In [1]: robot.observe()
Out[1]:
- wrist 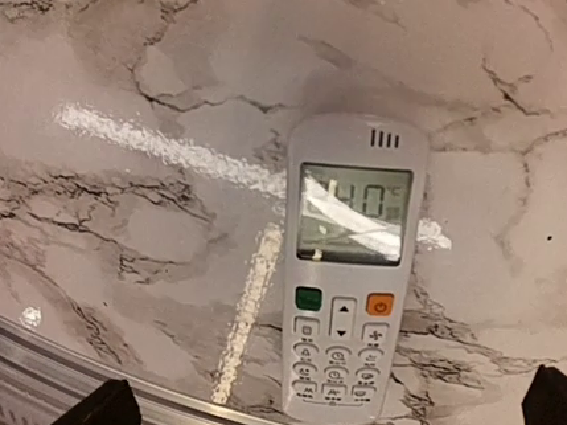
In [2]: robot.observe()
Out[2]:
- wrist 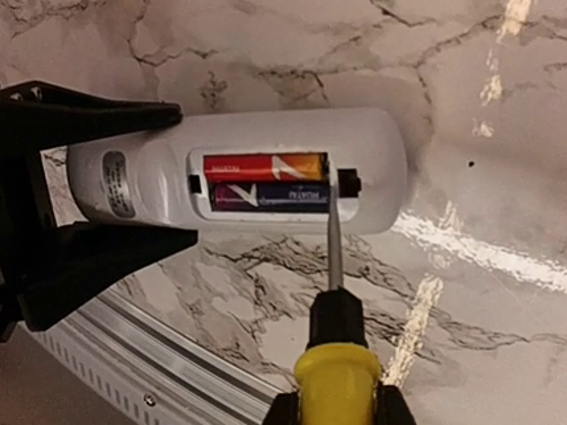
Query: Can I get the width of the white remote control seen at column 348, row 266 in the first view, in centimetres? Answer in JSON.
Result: {"value_cm": 4.5}
